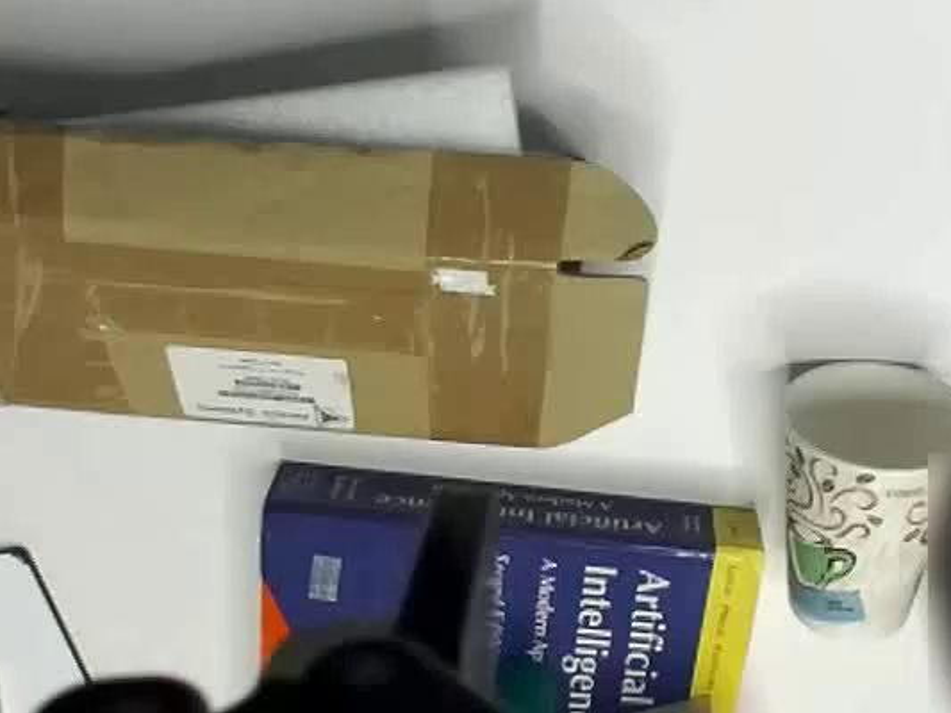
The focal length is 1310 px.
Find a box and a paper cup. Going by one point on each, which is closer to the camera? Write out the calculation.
Box: at (152, 275), depth ≈ 51.8 cm
Paper cup: at (875, 414), depth ≈ 60.2 cm
Comparison: 51.8 < 60.2
Closer: box
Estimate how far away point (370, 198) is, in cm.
50.0
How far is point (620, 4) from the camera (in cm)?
56.0
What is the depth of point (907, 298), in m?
0.620
